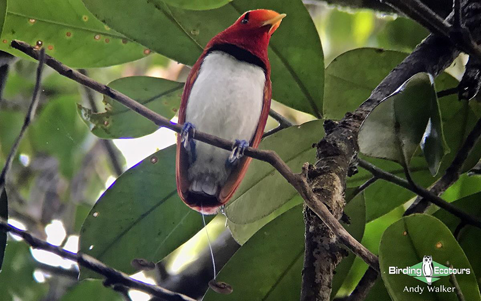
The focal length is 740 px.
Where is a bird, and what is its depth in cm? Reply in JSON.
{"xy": [224, 110], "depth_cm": 59.4}
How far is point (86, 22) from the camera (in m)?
0.59
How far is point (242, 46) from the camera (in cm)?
61.1
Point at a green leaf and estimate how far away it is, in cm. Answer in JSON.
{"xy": [139, 216], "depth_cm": 56.5}
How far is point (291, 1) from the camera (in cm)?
55.5
